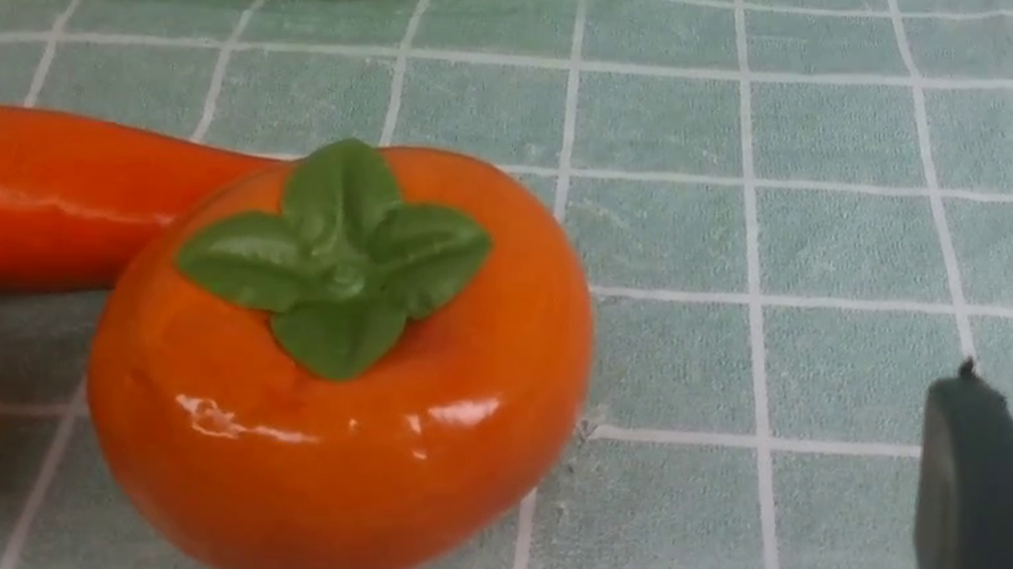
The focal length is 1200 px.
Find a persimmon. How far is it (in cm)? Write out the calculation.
Pixel: (342, 348)
Edge pixels: (138, 510), (553, 217)
Apparent size = √((553 - 138)² + (510 - 217)²) = 508 px
True size ≈ 8.8 cm
Distance = focal length × true size / apparent size = 1200 × 8.8 / 508 = 20.8 cm
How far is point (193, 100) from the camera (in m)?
0.327
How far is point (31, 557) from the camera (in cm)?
23.1
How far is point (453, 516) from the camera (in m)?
0.200
